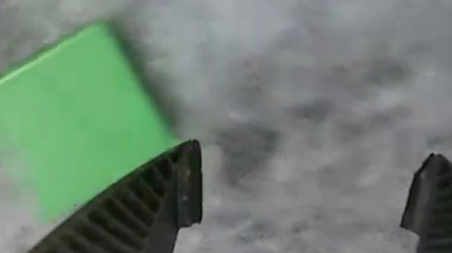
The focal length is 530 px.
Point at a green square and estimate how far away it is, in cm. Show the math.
Location: (68, 116)
Edges: (3, 163), (139, 79)
Span in pixels = √((139 - 3)² + (163 - 79)²) = 160 px
True span ≈ 3.7 cm
Distance = focal length × true span / span in pixels = 530 × 3.7 / 160 = 12.3 cm
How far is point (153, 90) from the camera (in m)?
0.133
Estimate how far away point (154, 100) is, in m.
0.134
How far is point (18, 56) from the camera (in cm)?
12.9
